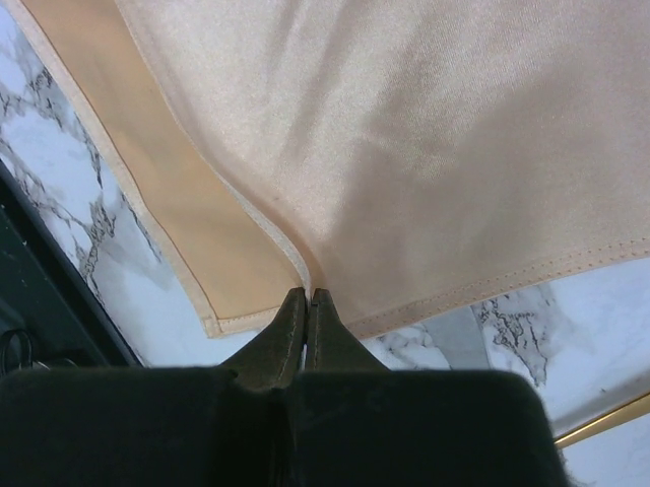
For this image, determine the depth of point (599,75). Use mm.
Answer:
125 mm.
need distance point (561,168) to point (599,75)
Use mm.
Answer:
31 mm.
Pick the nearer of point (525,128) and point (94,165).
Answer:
Point (525,128).
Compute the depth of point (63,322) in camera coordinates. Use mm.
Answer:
237 mm.
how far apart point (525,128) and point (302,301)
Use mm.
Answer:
96 mm.
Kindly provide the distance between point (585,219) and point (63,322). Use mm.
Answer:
275 mm.
